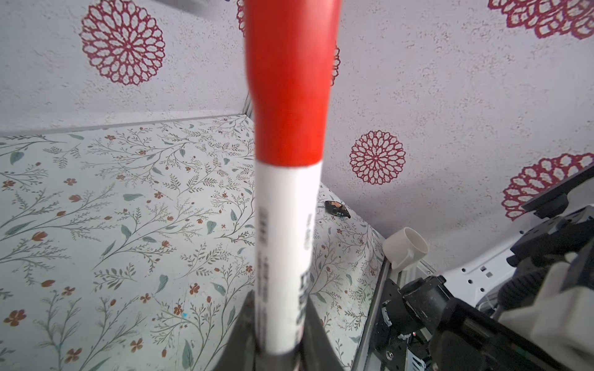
depth check: pixel x=104, y=90 vs pixel x=129, y=342, which is farther
(A) pixel x=104, y=90 (B) pixel x=129, y=342

(A) pixel x=104, y=90

Is pixel x=238, y=197 nearer to the camera than pixel x=122, y=255, or the other way round?
(A) pixel x=122, y=255 (B) pixel x=238, y=197

(A) pixel x=122, y=255

does pixel x=442, y=42 exceed 10 inches in distance from the camera
(A) Yes (B) No

(A) Yes

Between pixel x=58, y=212 and pixel x=351, y=49, which is at greater depth?
(A) pixel x=58, y=212 (B) pixel x=351, y=49

(B) pixel x=351, y=49

